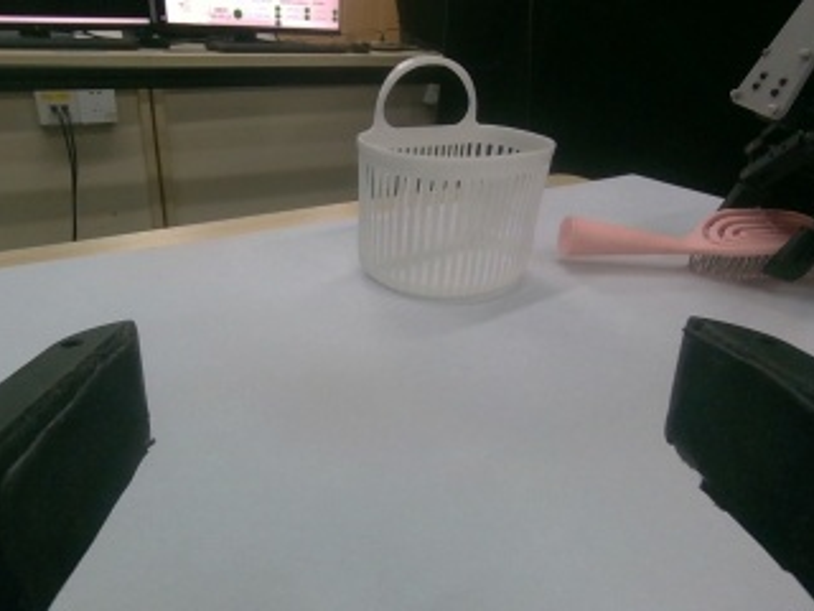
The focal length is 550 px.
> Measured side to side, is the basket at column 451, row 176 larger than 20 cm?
No.
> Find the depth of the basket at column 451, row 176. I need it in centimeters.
Around 31.6 cm.
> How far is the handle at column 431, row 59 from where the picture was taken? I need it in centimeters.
Around 36.8 cm.
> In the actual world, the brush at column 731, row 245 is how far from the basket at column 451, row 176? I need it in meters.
Around 0.240 m.
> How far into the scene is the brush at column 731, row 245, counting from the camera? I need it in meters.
Around 0.403 m.
